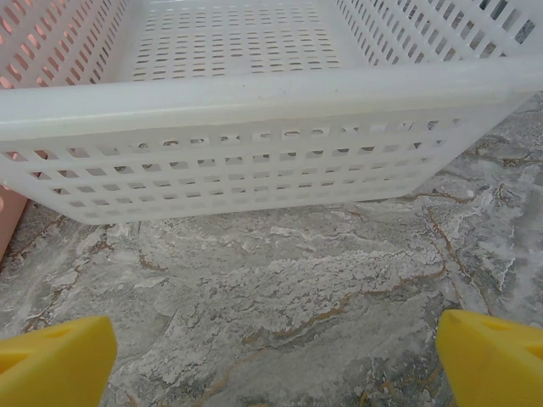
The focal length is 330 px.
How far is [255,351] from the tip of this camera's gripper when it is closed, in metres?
0.059

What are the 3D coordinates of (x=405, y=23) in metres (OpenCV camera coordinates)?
(0.088, -0.120, 0.217)

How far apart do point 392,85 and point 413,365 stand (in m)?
0.118

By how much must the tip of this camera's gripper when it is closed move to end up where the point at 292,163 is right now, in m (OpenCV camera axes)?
(0.007, -0.052, 0.040)

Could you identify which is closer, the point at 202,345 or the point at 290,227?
the point at 202,345

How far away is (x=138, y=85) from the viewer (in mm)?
82

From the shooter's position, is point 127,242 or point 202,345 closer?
point 202,345

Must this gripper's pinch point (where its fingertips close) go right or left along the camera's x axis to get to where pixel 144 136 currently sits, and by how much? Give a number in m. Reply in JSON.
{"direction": "left", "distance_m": 0.038}

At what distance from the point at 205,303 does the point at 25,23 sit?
177mm

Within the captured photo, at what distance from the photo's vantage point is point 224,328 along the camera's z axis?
150mm

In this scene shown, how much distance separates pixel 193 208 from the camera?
16.6cm

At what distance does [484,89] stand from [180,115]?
79 millimetres

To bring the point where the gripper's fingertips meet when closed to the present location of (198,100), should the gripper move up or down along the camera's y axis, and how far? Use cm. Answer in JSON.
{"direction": "up", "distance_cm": 6.1}

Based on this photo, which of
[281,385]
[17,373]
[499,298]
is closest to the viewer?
[17,373]

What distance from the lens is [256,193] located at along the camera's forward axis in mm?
158

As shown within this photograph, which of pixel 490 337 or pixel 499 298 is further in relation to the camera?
pixel 499 298

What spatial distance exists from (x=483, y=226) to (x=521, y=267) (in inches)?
1.07

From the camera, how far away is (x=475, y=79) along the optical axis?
0.286ft

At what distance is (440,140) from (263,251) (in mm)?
98

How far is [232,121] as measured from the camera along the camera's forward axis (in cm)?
8.5

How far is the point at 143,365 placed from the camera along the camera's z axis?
5.54 inches

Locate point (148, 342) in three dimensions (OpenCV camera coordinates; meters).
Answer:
(-0.055, 0.062, 0.146)

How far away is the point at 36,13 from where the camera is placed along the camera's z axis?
0.612 ft

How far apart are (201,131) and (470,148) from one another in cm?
20.0

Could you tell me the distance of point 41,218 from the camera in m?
0.187

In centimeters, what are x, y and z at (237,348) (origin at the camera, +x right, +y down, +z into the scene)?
(-1.6, 6.4, 14.5)

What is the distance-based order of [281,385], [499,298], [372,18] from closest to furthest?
[281,385] → [499,298] → [372,18]
